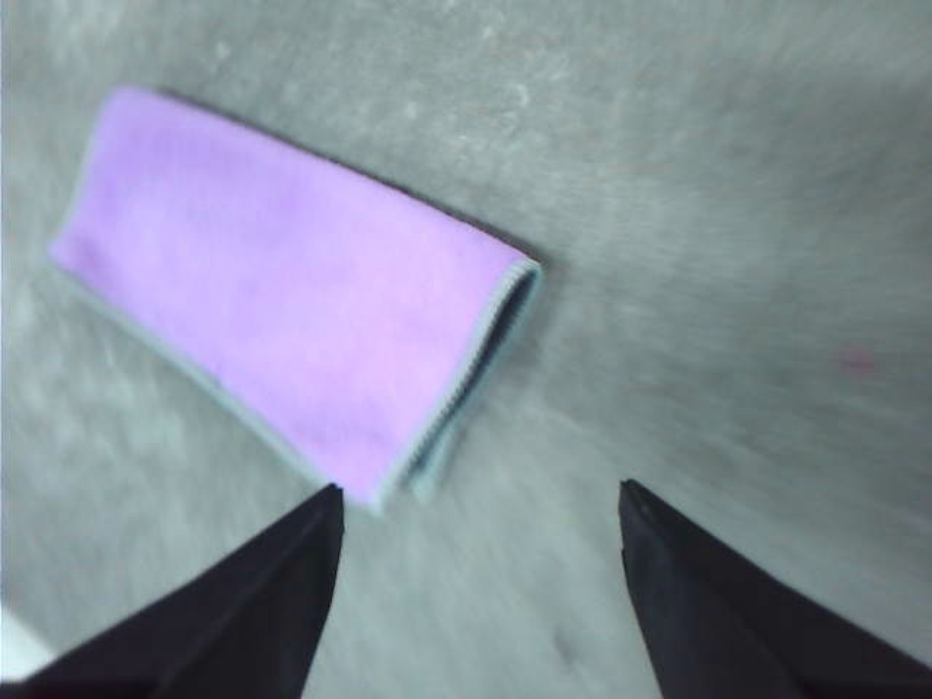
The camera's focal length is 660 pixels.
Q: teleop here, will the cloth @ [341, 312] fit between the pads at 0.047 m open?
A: no
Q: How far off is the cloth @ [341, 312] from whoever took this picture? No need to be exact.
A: 11 in
